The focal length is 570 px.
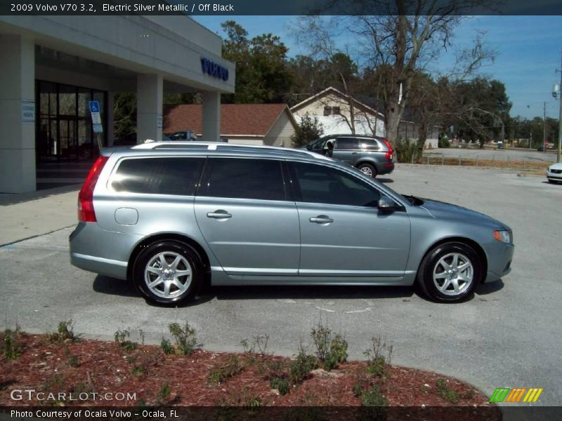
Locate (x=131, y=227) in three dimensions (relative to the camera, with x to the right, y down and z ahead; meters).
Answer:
(-1.58, 0.18, 6.02)

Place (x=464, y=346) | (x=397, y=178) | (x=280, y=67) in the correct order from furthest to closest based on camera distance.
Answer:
(x=280, y=67) → (x=397, y=178) → (x=464, y=346)

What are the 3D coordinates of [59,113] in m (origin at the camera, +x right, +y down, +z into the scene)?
(-10.01, -4.39, 25.67)

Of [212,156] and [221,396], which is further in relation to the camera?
[212,156]

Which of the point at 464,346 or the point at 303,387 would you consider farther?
the point at 464,346

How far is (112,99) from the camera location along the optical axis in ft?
98.7

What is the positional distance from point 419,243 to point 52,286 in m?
4.33

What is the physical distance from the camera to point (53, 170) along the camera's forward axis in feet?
71.4

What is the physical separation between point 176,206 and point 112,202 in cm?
70

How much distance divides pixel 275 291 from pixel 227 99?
58.2 m

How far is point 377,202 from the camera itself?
631cm

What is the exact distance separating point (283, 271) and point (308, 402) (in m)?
2.42

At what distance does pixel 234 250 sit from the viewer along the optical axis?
6098 mm

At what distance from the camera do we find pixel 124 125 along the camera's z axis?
164ft

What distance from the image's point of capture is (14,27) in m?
12.7

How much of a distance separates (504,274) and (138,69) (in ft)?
54.8

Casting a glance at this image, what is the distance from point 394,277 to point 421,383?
7.20ft

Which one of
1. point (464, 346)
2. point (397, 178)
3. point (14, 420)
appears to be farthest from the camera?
point (397, 178)

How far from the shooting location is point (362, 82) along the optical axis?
46.1 m

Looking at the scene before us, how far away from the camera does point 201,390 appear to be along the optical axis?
4.04 meters

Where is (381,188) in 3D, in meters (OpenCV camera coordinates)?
(1.14, -0.25, 6.43)

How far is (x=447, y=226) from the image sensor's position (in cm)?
636

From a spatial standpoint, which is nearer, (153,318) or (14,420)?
(14,420)
